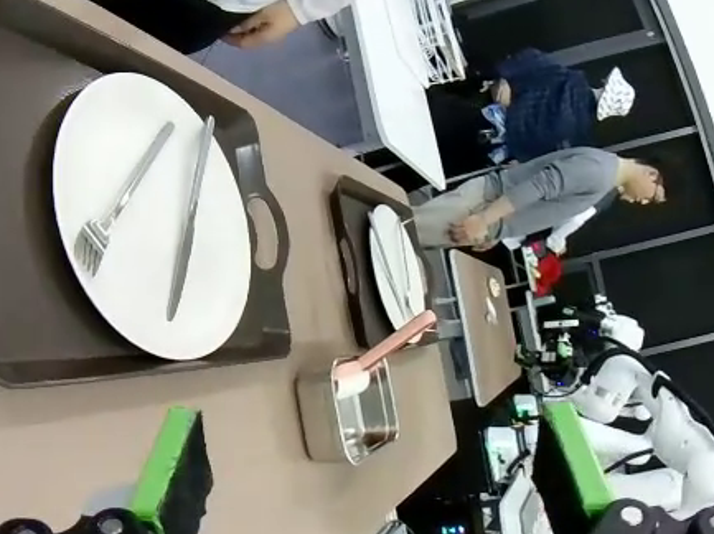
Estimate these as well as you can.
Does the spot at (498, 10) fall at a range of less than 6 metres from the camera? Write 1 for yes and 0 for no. 1
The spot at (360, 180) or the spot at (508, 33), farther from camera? spot at (508, 33)
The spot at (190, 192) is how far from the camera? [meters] 0.559
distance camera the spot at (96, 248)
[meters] 0.432
